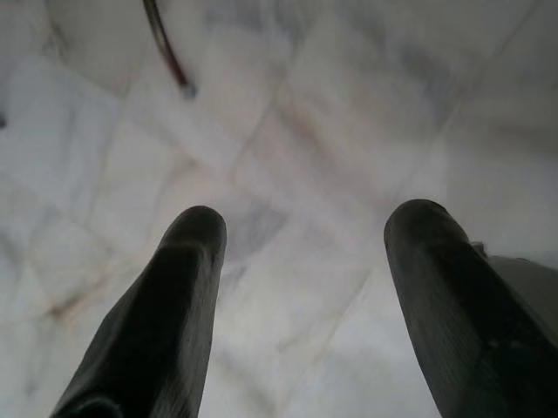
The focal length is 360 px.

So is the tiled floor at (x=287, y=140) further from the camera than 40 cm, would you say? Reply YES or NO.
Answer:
YES
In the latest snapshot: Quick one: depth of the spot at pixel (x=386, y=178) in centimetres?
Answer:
roughly 59.3 cm
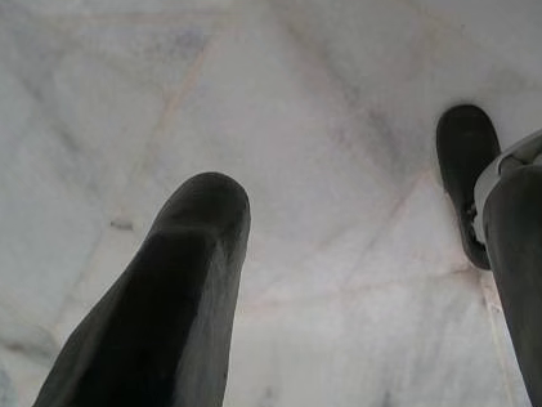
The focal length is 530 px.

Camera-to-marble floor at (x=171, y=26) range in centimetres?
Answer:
roughly 62.6 cm
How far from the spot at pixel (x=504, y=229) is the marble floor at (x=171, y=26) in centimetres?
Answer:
roughly 59.8 cm
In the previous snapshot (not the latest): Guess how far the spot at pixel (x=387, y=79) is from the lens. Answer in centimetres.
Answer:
roughly 58.3 cm
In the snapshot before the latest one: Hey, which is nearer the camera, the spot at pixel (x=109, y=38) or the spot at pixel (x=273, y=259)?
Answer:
the spot at pixel (x=273, y=259)
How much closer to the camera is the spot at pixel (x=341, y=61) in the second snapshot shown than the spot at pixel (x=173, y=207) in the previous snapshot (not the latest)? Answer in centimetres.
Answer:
9.8 cm
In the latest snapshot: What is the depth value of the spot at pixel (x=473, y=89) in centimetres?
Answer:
roughly 55.8 cm
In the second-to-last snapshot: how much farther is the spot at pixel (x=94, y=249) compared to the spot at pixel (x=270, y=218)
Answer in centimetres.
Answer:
roughly 11.0 cm
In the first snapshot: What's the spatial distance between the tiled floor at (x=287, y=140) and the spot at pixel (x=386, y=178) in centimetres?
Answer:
roughly 18.0 cm
